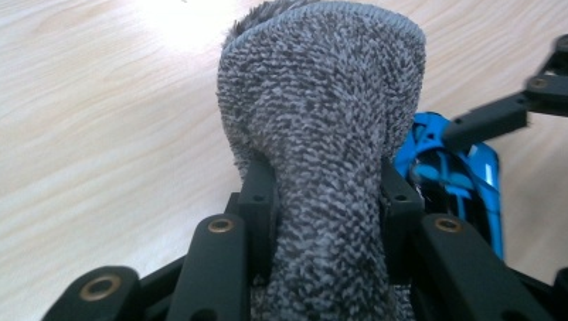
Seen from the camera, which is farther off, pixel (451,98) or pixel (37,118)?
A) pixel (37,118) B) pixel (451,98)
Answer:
B
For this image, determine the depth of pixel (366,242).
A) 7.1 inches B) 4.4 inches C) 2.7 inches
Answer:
C
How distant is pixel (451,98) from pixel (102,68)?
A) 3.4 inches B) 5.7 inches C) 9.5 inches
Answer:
C
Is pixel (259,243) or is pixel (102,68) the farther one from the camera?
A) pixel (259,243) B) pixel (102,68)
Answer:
B
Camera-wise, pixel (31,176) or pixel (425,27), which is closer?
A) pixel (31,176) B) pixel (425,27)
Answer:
A
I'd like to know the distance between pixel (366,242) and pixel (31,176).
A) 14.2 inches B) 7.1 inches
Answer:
B
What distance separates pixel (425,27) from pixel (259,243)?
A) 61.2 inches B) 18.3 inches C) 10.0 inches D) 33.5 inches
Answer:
C
